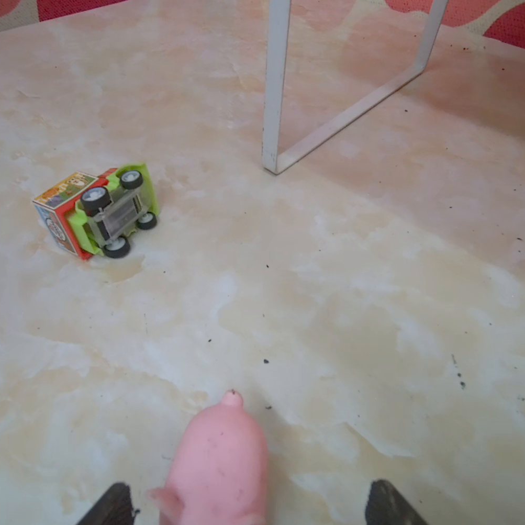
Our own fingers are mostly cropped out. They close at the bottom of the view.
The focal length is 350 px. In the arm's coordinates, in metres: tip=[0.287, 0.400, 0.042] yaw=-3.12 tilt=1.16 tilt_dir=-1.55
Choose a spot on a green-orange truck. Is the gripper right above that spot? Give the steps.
Green-orange truck: pixel (98, 212)
Going straight down, the gripper lands at: (247, 506)
Offset right in the picture ~ -0.072 m
Offset up in the picture ~ 0.116 m
Picture right, in the arm's axes = (cos(yaw), sin(yaw)) = (cos(-3.12), sin(-3.12)) = (-1.000, -0.022)
Picture up, in the arm's axes = (-sin(yaw), cos(yaw)) = (0.022, -1.000)
Move = offset right * picture right + offset up * picture up = -0.072 * (-1.000, -0.022) + 0.116 * (0.022, -1.000) = (0.075, -0.114) m
New position = tip + move = (0.287, 0.400) + (0.075, -0.114) = (0.362, 0.286) m
Length of the move = sqrt(0.075**2 + (-0.114)**2) = 0.136 m
Lined up (within 0.02 m)? 0.136 >= 0.02, so no
